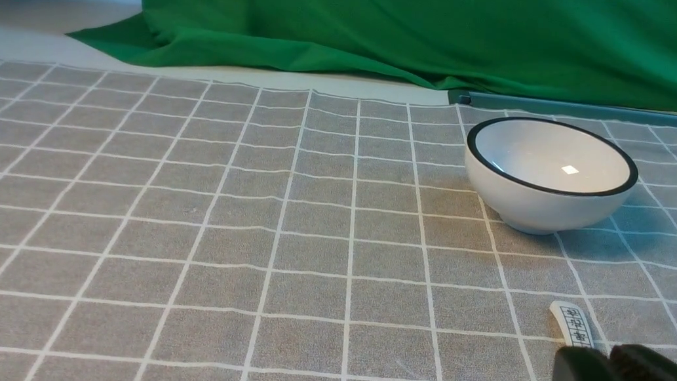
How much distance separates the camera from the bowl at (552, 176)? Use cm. Approx. 43.7 cm
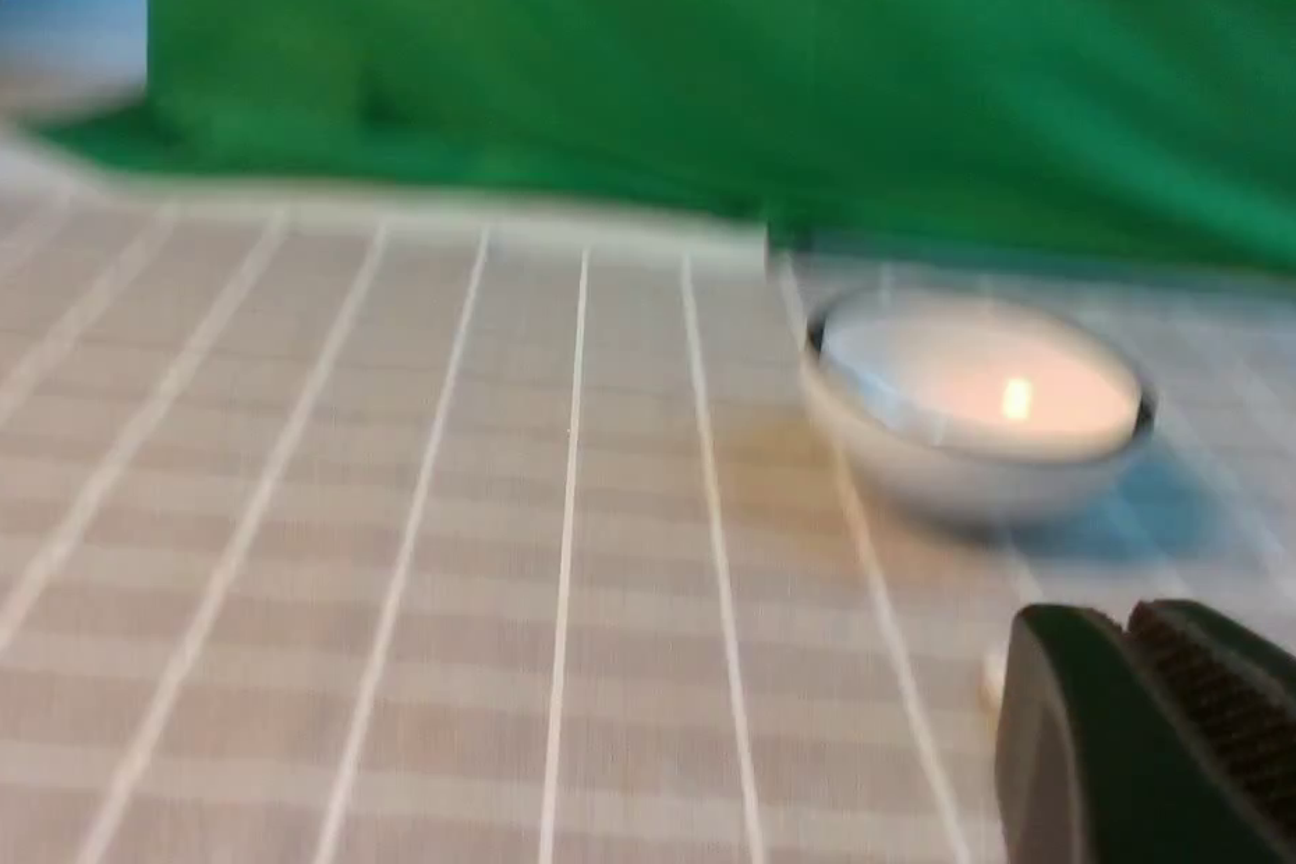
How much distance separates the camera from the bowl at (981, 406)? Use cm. Approx. 44.7 cm
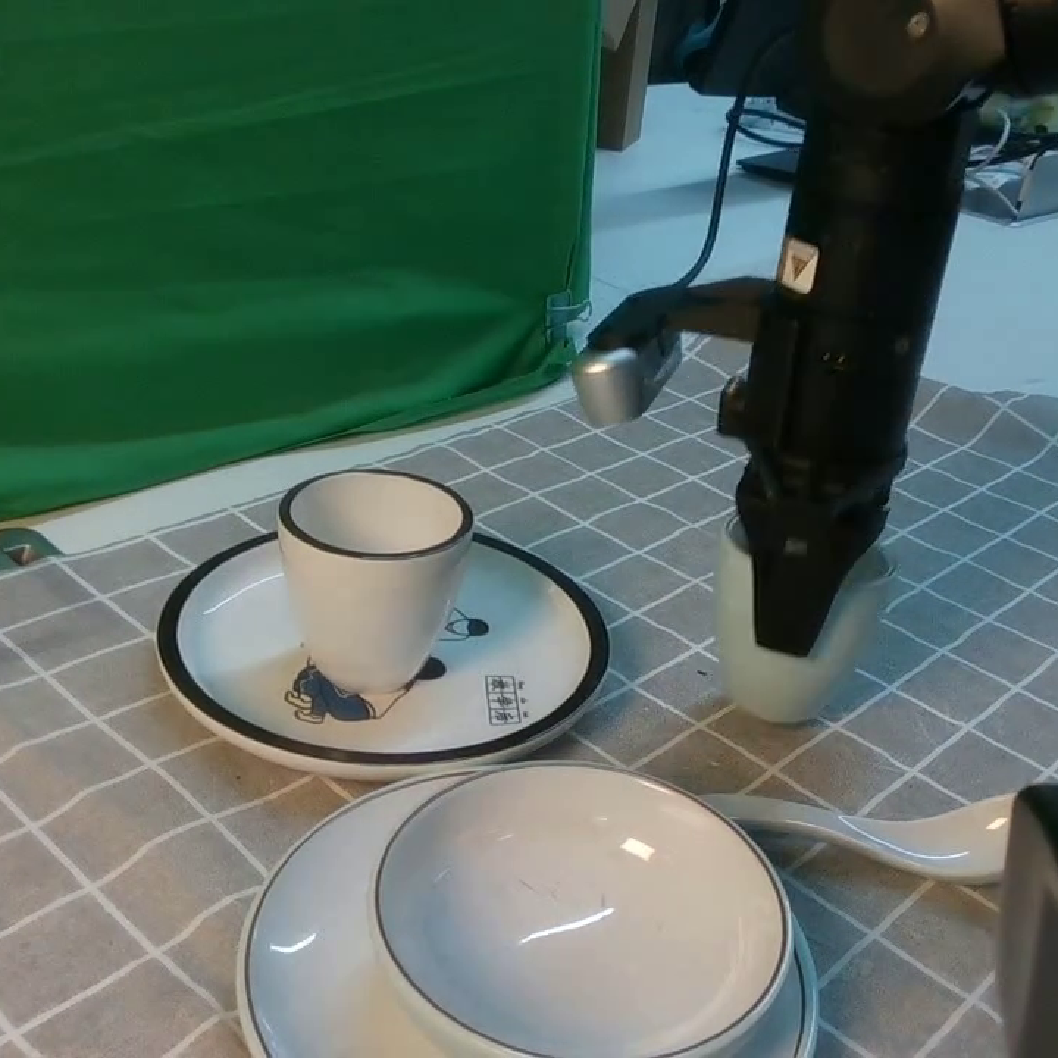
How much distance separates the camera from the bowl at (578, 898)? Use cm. Approx. 43.9 cm
